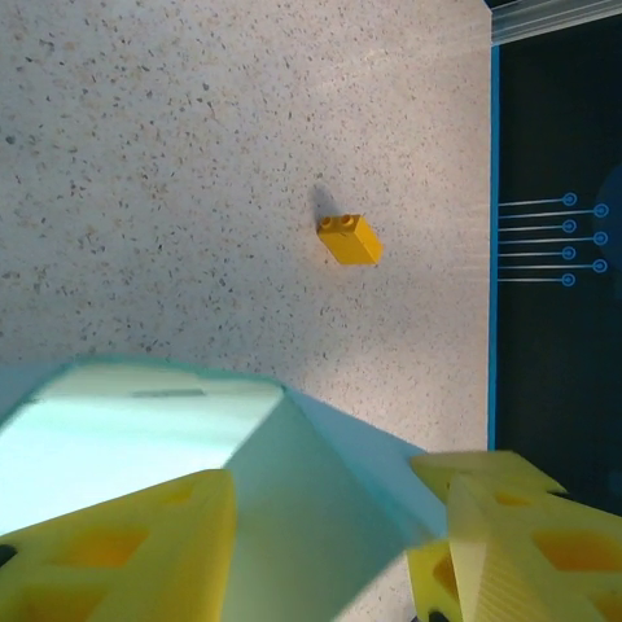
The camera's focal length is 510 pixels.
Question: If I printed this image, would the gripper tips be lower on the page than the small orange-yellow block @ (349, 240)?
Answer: yes

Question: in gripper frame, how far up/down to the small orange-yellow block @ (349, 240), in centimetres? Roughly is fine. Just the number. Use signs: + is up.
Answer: -4

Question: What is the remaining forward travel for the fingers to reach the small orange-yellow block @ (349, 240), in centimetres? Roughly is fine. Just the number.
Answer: 27

